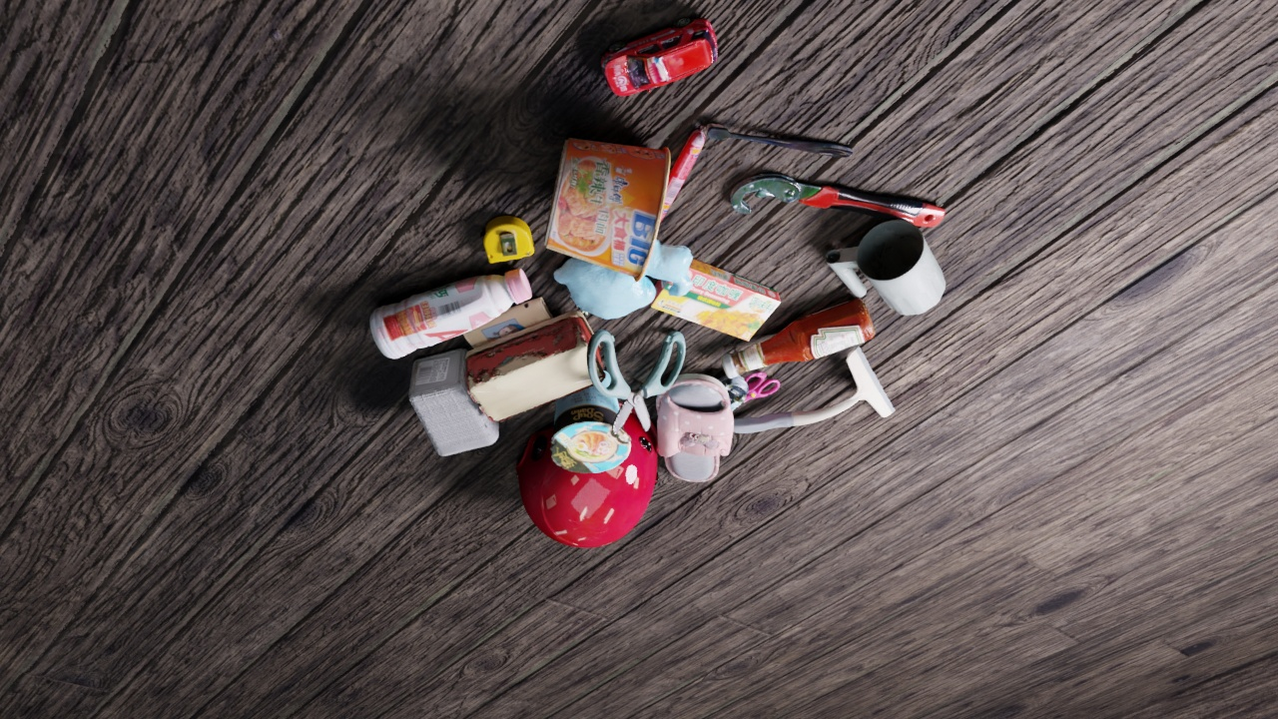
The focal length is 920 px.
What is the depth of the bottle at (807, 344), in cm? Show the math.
Edges: (723, 369), (870, 317)
Actual size across the view ≈ 21.1 cm
Size in pixels = sqrt((870 - 723)^2 + (369 - 317)^2) = 156 px
Distance = focal length * actual size / size in pixels = 920 * 21.1 / 156 = 124.4 cm
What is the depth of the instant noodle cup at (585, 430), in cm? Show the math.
Edges: (591, 386), (591, 473)
Actual size across the view ≈ 11.9 cm
Size in pixels = 473 - 386 = 87 px
Distance = focal length * actual size / size in pixels = 920 * 11.9 / 87 = 125.8 cm
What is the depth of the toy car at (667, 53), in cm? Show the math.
Edges: (605, 78), (716, 37)
Actual size across the view ≈ 12.0 cm
Size in pixels = sqrt((716 - 605)^2 + (78 - 37)^2) = 118 px
Distance = focal length * actual size / size in pixels = 920 * 12.0 / 118 = 93.6 cm
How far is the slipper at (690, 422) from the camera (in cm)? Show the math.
Edges: (694, 373), (694, 483)
Actual size across the view ≈ 16.0 cm
Size in pixels = 483 - 373 = 110 px
Distance = focal length * actual size / size in pixels = 920 * 16.0 / 110 = 133.8 cm
